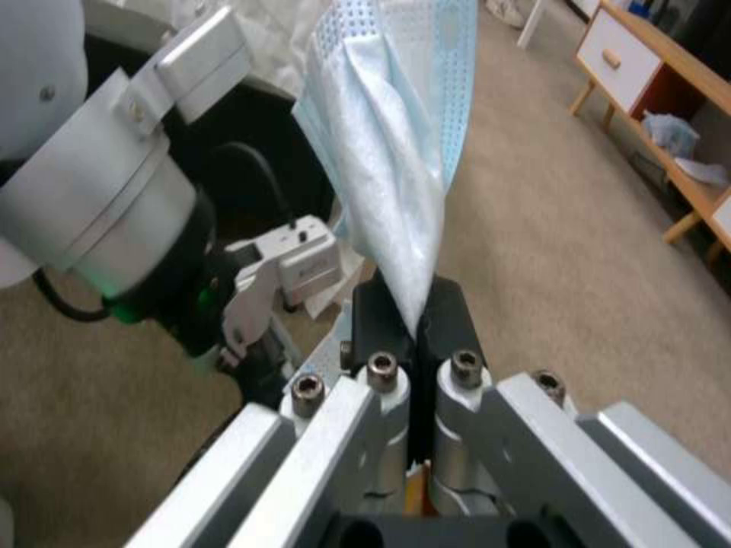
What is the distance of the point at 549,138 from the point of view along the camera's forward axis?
5.396 ft

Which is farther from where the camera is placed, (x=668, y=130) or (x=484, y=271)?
(x=668, y=130)

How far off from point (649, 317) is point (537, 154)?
24.99 inches

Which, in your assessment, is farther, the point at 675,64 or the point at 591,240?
the point at 675,64

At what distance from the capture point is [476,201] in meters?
1.17

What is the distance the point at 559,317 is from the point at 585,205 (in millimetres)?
596

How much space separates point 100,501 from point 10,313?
0.925 feet

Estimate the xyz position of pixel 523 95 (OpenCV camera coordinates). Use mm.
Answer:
(788, -680, 1839)

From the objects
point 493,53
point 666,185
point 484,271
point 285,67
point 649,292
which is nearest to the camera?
point 285,67

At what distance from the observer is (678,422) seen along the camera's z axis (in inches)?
34.93

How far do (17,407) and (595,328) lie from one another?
120.3 centimetres

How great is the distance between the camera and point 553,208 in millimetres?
1290

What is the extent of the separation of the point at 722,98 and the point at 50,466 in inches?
77.64

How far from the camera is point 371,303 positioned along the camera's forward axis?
0.377 ft

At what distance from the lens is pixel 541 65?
222.7 centimetres

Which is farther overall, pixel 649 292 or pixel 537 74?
pixel 537 74

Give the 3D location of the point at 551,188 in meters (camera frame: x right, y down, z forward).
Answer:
(0.694, -0.247, 1.374)

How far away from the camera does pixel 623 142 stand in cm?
189.7

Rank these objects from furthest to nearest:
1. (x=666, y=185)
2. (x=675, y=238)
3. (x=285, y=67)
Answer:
(x=666, y=185)
(x=675, y=238)
(x=285, y=67)

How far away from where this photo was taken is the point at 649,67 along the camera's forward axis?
59.77 inches

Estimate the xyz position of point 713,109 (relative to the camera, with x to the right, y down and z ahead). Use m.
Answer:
(1.370, -0.494, 1.448)

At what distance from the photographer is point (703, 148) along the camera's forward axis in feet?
4.81

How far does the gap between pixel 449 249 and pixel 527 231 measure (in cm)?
33.2
